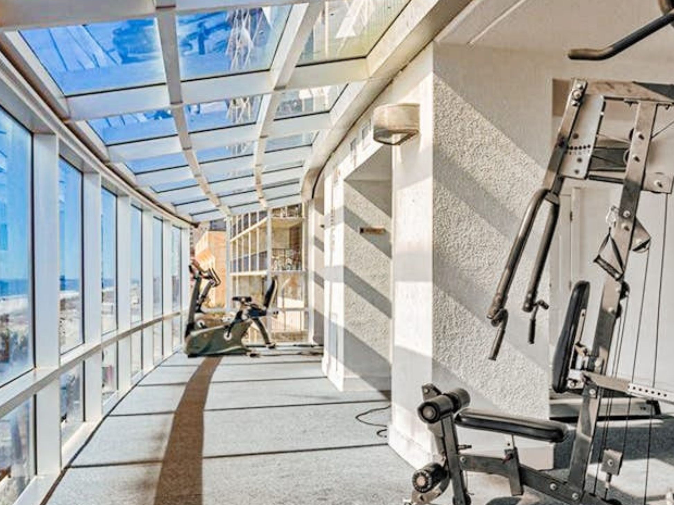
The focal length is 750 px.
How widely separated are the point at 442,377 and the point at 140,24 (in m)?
2.75

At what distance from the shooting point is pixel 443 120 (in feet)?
15.5

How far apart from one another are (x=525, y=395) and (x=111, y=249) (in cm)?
537

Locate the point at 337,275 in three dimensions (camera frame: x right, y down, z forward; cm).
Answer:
(2, 29, 911)

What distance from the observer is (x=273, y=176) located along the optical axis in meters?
10.6

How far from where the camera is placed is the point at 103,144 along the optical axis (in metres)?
6.49

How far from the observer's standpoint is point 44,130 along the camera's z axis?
4928 millimetres

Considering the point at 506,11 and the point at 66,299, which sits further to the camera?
the point at 66,299

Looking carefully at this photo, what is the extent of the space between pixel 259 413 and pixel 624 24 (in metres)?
4.64

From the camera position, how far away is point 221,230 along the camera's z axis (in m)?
18.4

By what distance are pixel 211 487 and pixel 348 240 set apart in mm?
4479

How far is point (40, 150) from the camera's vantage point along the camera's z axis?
5.08m

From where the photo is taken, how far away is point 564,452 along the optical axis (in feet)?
17.0

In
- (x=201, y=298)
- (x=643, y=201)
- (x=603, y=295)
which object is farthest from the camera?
(x=201, y=298)

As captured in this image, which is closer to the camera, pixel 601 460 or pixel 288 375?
pixel 601 460

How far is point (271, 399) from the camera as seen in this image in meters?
7.80

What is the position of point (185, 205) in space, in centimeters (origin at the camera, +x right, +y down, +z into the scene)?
(-245, -75, 1248)

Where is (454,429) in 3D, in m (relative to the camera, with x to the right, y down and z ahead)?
(0.62, 0.93, 3.83)

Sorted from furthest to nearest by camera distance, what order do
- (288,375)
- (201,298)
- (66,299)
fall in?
1. (201,298)
2. (288,375)
3. (66,299)

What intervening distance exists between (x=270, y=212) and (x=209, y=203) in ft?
7.25

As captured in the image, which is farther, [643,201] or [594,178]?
[643,201]

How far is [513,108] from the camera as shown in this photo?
4802mm

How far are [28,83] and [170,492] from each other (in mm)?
2443
